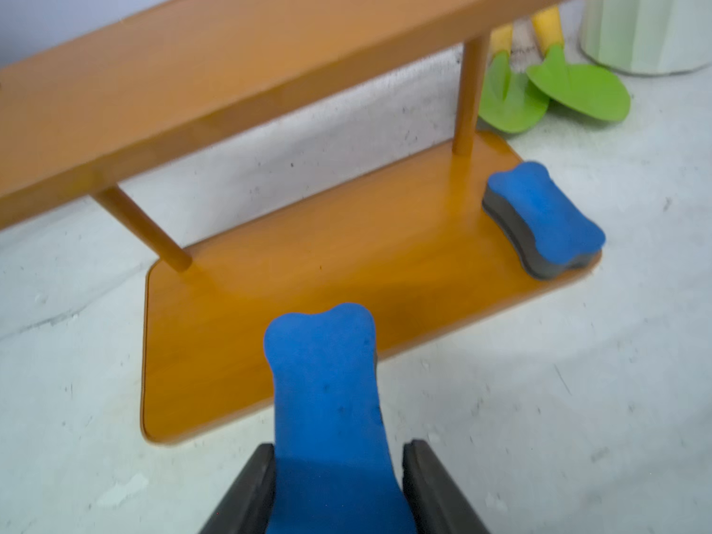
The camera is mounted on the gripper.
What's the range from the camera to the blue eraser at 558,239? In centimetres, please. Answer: Approx. 17.7 centimetres.
